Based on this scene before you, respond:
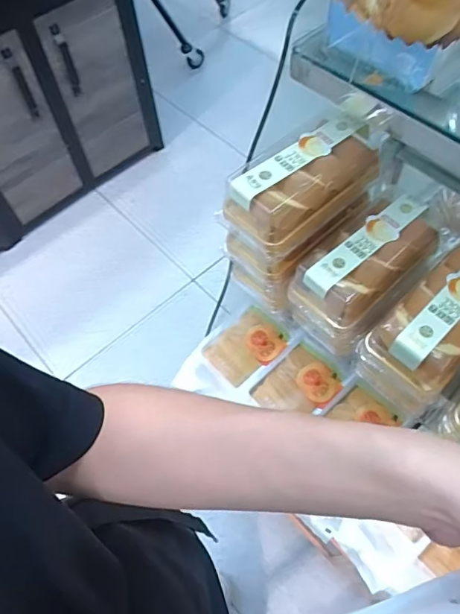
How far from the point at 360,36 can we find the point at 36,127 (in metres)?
1.504

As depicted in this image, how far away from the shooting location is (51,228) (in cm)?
200.7

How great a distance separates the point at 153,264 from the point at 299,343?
120.6 centimetres

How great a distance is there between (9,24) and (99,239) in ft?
2.670

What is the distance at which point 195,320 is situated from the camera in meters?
1.781

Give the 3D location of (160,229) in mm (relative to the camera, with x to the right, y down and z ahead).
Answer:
(-296, -328, 2014)

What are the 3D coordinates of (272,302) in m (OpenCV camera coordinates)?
(0.062, -0.006, 0.686)

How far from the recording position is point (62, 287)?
5.831 ft

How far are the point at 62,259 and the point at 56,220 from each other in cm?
25.8

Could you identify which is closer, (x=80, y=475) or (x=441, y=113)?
(x=80, y=475)

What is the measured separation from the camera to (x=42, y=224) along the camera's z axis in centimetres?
199.8

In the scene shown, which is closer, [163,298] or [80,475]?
[80,475]

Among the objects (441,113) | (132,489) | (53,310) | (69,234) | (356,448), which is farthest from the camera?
(69,234)

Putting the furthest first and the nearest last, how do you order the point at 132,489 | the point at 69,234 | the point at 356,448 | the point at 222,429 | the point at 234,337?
the point at 69,234, the point at 234,337, the point at 132,489, the point at 222,429, the point at 356,448

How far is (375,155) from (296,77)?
14.1 cm

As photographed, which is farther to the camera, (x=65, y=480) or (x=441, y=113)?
(x=441, y=113)

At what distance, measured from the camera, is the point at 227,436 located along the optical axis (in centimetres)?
27.7

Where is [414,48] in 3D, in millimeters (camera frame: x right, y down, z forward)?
(169, -237, 434)

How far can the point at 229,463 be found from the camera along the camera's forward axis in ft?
0.899

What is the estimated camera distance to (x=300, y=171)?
1.855ft

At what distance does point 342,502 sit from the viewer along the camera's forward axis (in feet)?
0.850

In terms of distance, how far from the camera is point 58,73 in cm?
162.4

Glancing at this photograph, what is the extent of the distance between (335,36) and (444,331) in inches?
13.22
